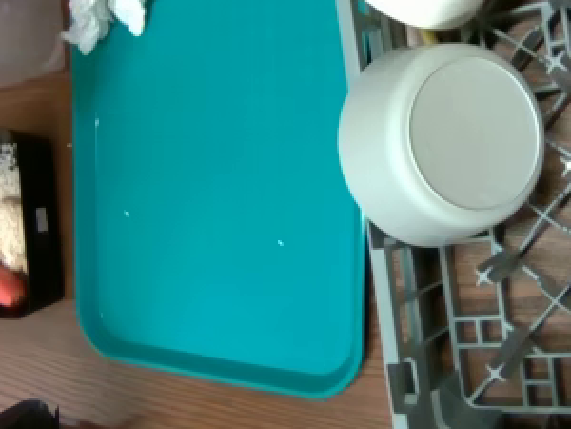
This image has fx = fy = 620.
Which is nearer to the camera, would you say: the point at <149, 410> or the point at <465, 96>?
point at <465, 96>
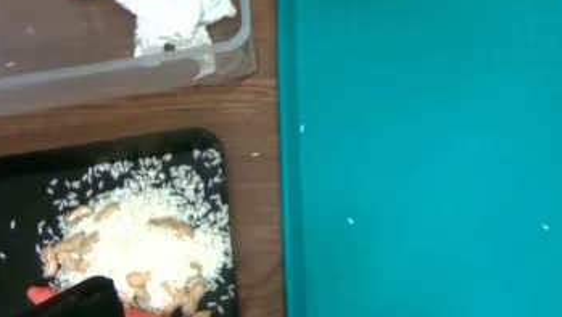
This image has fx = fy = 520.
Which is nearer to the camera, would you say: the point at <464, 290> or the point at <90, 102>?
point at <464, 290>
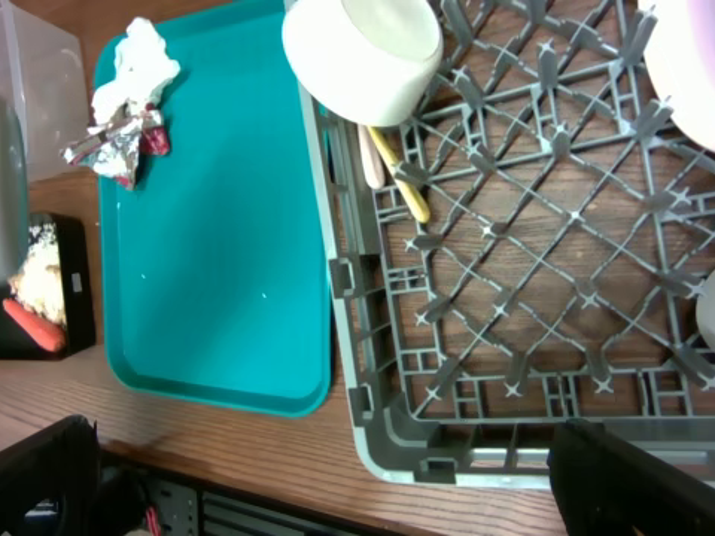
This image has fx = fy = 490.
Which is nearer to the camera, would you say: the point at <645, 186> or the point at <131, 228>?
point at <645, 186>
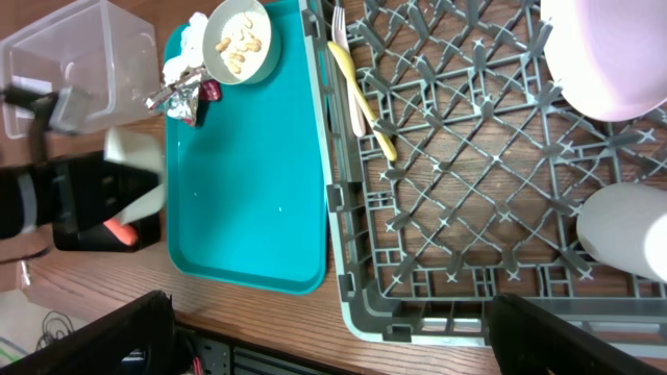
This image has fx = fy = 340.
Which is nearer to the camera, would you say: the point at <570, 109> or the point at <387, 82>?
point at <570, 109>
